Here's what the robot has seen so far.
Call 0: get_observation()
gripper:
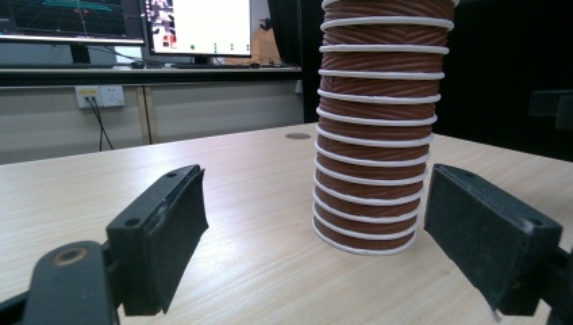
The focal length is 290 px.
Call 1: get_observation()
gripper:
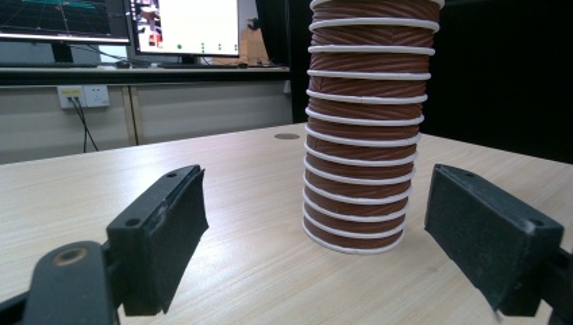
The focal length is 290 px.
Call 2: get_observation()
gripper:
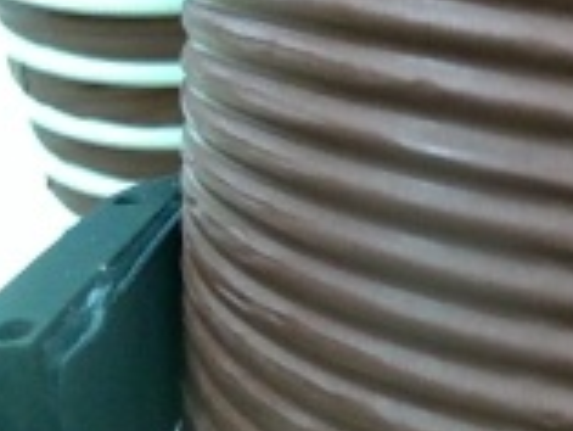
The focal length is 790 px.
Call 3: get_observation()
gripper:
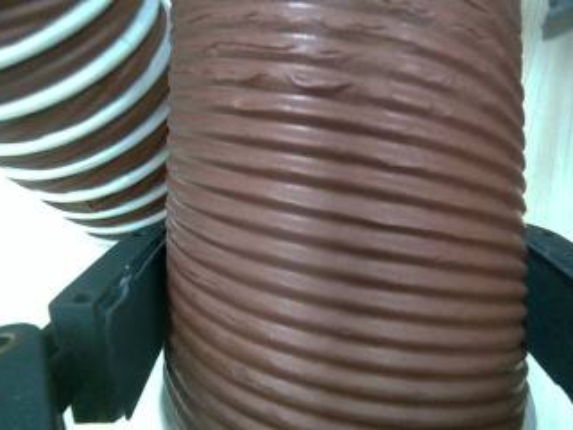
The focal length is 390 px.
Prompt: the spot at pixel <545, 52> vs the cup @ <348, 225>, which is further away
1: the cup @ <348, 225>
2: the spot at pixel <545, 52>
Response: 2

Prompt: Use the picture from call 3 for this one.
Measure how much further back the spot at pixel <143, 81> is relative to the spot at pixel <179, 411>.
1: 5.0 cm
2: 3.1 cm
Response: 1

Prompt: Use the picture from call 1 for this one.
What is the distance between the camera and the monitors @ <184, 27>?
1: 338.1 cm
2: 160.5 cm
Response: 2

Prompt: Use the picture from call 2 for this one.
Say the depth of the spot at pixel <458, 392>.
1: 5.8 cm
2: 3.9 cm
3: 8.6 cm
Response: 1

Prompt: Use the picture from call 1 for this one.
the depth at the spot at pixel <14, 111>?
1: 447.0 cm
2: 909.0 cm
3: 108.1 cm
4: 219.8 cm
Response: 3

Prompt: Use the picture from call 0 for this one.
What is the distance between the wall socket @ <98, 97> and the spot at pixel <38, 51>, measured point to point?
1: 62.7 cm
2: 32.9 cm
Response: 1

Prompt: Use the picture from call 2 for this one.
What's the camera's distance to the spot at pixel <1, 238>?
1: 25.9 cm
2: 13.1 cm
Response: 1

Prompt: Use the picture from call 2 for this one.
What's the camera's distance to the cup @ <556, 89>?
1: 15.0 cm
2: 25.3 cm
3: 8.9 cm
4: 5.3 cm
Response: 4

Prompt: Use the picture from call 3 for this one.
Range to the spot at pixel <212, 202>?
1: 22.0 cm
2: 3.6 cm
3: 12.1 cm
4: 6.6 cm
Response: 4

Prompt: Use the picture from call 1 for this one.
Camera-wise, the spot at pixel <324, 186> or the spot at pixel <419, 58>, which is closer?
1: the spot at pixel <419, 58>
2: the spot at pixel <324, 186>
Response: 1

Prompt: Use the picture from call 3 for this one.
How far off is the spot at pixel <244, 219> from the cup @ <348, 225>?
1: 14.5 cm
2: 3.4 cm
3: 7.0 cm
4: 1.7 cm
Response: 4

